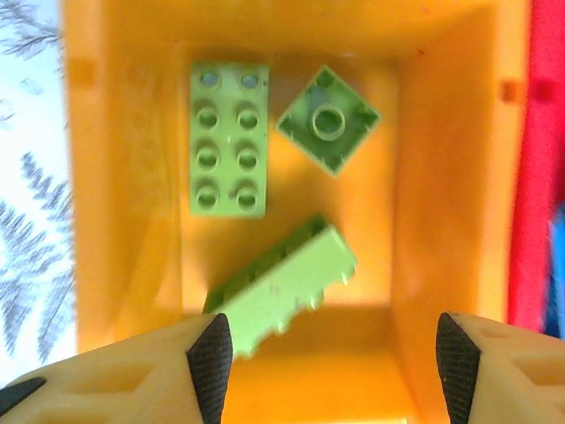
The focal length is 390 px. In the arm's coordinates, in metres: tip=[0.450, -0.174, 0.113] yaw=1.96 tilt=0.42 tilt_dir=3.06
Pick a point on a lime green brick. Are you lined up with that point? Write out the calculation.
Lime green brick: at (229, 92)
Where the gripper would land: (302, 266)
Gap right in the picture ~ -0.026 m
Gap up in the picture ~ 0.069 m
Picture right, in the arm's axes = (cos(yaw), sin(yaw)) = (cos(1.96), sin(1.96)) = (-0.379, 0.925)
Picture up, in the arm's axes = (-sin(yaw), cos(yaw)) = (-0.925, -0.379)
Move = gap right * picture right + gap up * picture up = -0.026 * (-0.379, 0.925) + 0.069 * (-0.925, -0.379) = (-0.054, -0.050) m
Target = tip + move = (0.450, -0.174) + (-0.054, -0.050) = (0.396, -0.224) m
Length of the move = sqrt((-0.054)**2 + (-0.050)**2) = 0.074 m
Lined up (within 0.02 m)? 0.074 >= 0.02, so no
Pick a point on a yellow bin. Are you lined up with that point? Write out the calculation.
Yellow bin: at (425, 33)
Where the gripper would land: (302, 266)
Gap right in the picture ~ 0.042 m
Gap up in the picture ~ 0.083 m
Picture right, in the arm's axes = (cos(yaw), sin(yaw)) = (cos(1.96), sin(1.96)) = (-0.379, 0.925)
Picture up, in the arm's axes = (-sin(yaw), cos(yaw)) = (-0.925, -0.379)
Move = gap right * picture right + gap up * picture up = 0.042 * (-0.379, 0.925) + 0.083 * (-0.925, -0.379) = (-0.093, 0.007) m
Target = tip + move = (0.450, -0.174) + (-0.093, 0.007) = (0.357, -0.167) m
Length of the move = sqrt((-0.093)**2 + 0.007**2) = 0.093 m
Lined up (within 0.02 m)? 0.093 >= 0.02, so no
